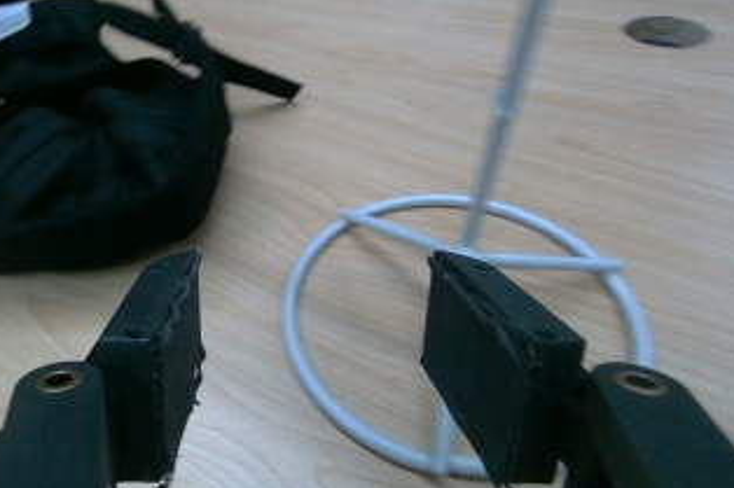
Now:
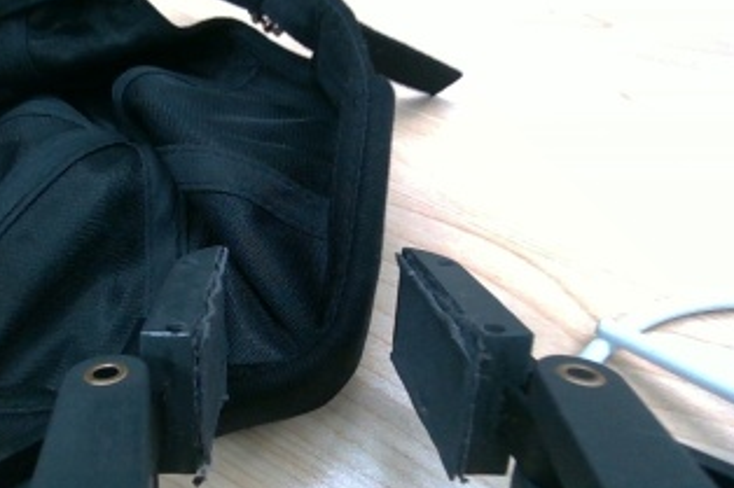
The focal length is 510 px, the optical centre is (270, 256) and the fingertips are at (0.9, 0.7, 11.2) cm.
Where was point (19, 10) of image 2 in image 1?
[27, 51]
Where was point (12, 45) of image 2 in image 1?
[21, 73]
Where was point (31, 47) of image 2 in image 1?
[32, 74]
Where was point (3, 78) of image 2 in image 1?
[13, 93]
